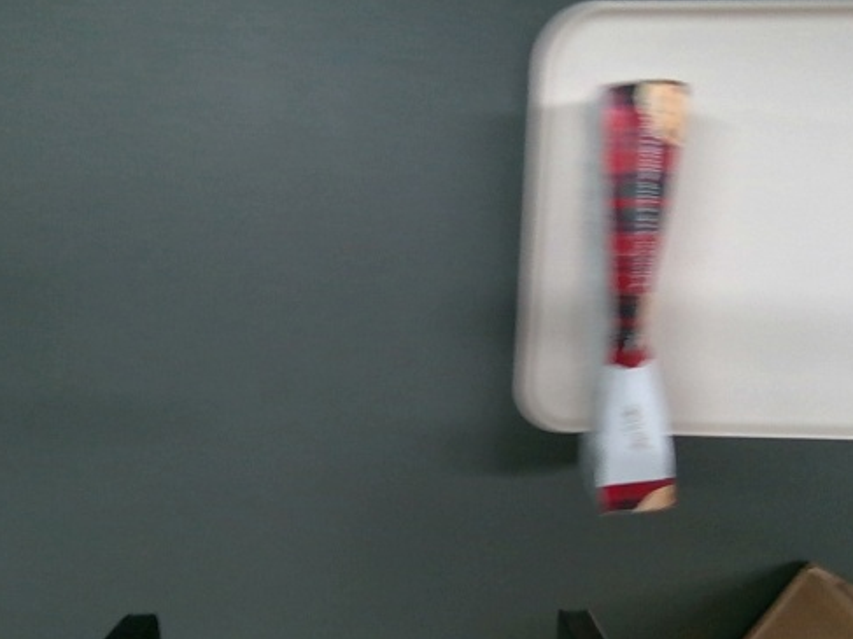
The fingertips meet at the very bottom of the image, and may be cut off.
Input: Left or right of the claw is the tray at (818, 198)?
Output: Right
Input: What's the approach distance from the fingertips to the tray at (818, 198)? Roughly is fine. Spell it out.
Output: Twenty-eight centimetres
